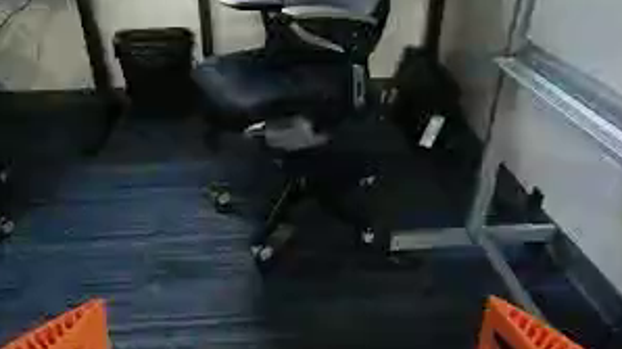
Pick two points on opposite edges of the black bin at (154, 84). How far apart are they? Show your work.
Physical span ≈ 40.3 cm
Opposite edges: (153, 30), (156, 114)
Span in the image = √((156 − 153)² + (114 − 30)²) = 84 px
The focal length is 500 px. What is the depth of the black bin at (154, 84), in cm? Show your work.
Depth = focal length × physical span / span in the image = 500 × 40.3 / 84 = 239.9 cm
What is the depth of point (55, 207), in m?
1.893
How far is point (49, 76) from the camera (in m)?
2.653
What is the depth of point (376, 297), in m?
1.467
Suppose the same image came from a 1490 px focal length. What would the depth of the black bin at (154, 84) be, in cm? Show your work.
Depth = focal length × physical span / span in the image = 1490 × 40.3 / 84 = 714.8 cm
